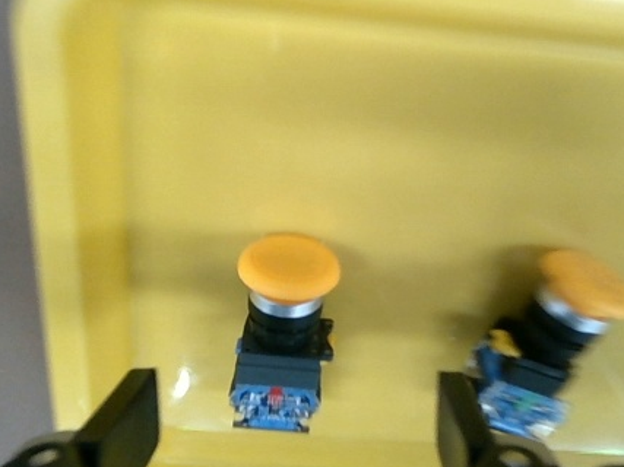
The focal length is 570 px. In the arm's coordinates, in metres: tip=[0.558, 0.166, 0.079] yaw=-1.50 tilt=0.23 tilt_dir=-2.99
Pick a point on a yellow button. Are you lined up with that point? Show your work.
Yellow button: at (290, 269)
Going straight down, the gripper lands at: (308, 302)
Gap right in the picture ≈ -0.007 m
Gap up in the picture ≈ 0.009 m
Picture right, in the arm's axes = (cos(yaw), sin(yaw)) = (cos(-1.50), sin(-1.50)) = (0.071, -0.997)
Picture up, in the arm's axes = (-sin(yaw), cos(yaw)) = (0.997, 0.071)
Move = gap right * picture right + gap up * picture up = -0.007 * (0.071, -0.997) + 0.009 * (0.997, 0.071) = (0.008, 0.008) m
New position = tip + move = (0.558, 0.166) + (0.008, 0.008) = (0.566, 0.174) m
Distance to move = sqrt(0.008^2 + 0.008^2) = 0.011 m
Lined up (within 0.02 m)? 0.011 < 0.02, so yes
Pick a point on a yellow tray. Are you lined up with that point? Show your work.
Yellow tray: at (440, 116)
Going straight down, the gripper lands at: (308, 302)
Gap right in the picture ≈ 0.053 m
Gap up in the picture ≈ 0.063 m
Picture right, in the arm's axes = (cos(yaw), sin(yaw)) = (cos(-1.50), sin(-1.50)) = (0.071, -0.997)
Picture up, in the arm's axes = (-sin(yaw), cos(yaw)) = (0.997, 0.071)
Move = gap right * picture right + gap up * picture up = 0.053 * (0.071, -0.997) + 0.063 * (0.997, 0.071) = (0.067, -0.048) m
New position = tip + move = (0.558, 0.166) + (0.067, -0.048) = (0.625, 0.118) m
Distance to move = sqrt(0.067^2 + (-0.048)^2) = 0.082 m
Lined up (within 0.02 m)? 0.082 >= 0.02, so no
